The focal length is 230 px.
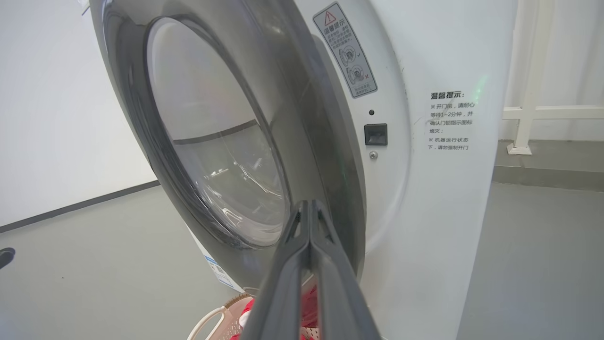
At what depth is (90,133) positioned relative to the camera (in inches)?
46.61

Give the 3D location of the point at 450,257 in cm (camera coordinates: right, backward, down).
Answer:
(14.4, -21.9, 8.5)

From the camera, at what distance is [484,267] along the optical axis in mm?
523

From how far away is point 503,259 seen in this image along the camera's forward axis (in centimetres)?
52.6

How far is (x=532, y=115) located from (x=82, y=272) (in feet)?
5.34

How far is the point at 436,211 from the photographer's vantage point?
0.674 feet

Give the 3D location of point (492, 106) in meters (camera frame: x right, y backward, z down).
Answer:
(0.128, -0.151, -0.042)

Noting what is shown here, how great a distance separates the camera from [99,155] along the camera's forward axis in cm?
123.2

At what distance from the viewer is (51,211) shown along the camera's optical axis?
1221 mm

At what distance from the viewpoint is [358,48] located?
192 mm

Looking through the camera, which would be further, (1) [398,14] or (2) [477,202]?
(2) [477,202]

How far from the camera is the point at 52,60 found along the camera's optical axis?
1027mm

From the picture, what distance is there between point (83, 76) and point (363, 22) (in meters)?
1.50

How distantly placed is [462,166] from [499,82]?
2.48 inches

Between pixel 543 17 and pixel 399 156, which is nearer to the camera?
pixel 399 156

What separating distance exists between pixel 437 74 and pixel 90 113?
157.1 cm

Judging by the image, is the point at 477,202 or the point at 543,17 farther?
the point at 543,17

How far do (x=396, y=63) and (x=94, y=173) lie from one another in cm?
163.7

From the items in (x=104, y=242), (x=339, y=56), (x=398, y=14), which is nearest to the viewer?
(x=398, y=14)

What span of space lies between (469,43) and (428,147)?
0.247 feet

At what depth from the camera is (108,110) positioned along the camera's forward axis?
1188mm

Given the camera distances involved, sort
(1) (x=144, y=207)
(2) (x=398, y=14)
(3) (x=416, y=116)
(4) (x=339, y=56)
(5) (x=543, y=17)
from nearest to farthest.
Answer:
(2) (x=398, y=14) < (3) (x=416, y=116) < (4) (x=339, y=56) < (5) (x=543, y=17) < (1) (x=144, y=207)

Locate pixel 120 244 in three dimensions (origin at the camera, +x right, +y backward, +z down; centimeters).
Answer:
(-74.2, -92.1, 30.7)
